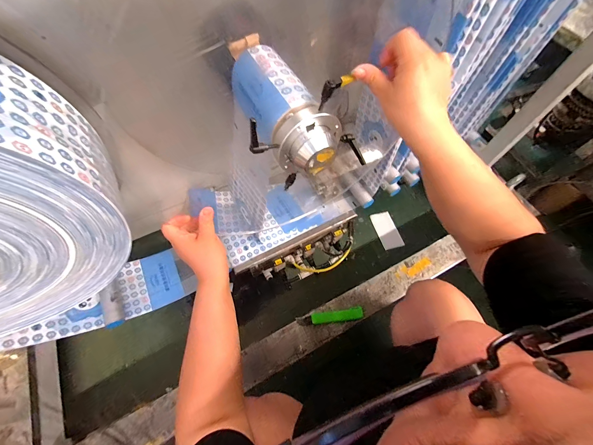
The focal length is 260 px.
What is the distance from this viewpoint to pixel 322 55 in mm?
571

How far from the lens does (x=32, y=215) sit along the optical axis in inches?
12.04

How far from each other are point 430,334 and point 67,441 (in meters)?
0.792

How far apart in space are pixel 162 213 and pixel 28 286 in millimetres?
348

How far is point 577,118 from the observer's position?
46.60 inches

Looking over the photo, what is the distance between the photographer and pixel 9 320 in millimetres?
431

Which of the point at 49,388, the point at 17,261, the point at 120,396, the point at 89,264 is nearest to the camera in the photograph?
the point at 17,261

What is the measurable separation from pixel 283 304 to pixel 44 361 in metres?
0.622

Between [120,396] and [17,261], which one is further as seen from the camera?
[120,396]

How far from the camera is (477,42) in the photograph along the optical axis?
1.506 ft

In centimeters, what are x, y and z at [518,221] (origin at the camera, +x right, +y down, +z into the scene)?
(28.5, -0.2, 32.9)

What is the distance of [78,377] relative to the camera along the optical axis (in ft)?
2.125

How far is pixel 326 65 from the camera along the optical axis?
593 mm

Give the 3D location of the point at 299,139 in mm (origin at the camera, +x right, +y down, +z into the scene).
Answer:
(4, -117, 360)

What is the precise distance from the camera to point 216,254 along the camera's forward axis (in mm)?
415

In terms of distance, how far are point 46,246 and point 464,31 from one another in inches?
27.67

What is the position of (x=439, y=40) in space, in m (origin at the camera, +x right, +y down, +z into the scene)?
(0.224, -0.284, 0.401)

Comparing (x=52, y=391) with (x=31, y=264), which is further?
(x=52, y=391)

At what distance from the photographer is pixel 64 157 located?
289 millimetres

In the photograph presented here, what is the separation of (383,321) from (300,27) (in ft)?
2.287

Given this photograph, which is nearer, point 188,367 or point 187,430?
point 187,430

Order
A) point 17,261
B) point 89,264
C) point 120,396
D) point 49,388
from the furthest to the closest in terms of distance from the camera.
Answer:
point 120,396
point 49,388
point 89,264
point 17,261

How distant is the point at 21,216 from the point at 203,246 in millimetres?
210
